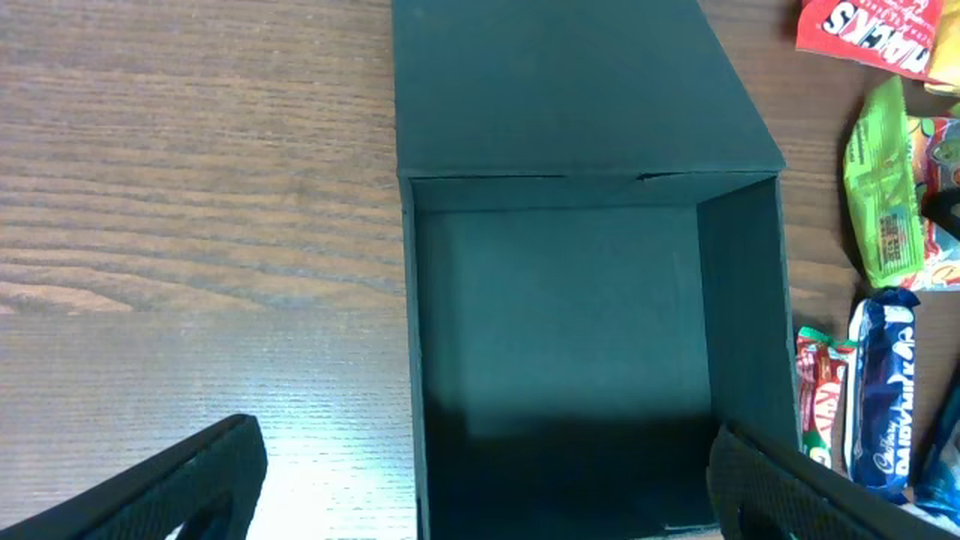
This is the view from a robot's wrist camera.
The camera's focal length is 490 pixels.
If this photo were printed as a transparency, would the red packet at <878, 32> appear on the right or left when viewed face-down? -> left
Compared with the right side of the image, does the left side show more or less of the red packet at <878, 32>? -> less
